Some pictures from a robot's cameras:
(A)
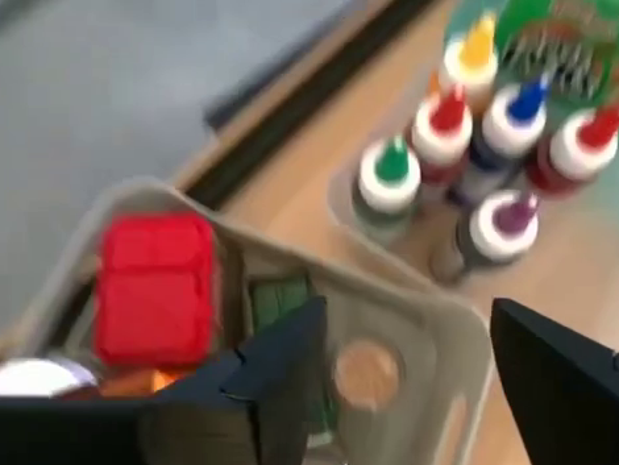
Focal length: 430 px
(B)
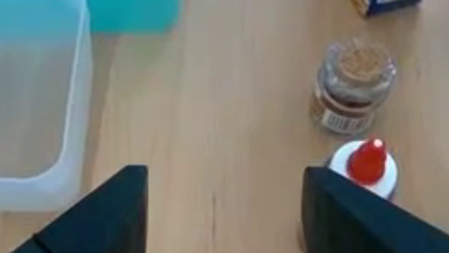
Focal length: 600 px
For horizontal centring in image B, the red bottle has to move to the left.
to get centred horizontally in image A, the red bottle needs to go left.
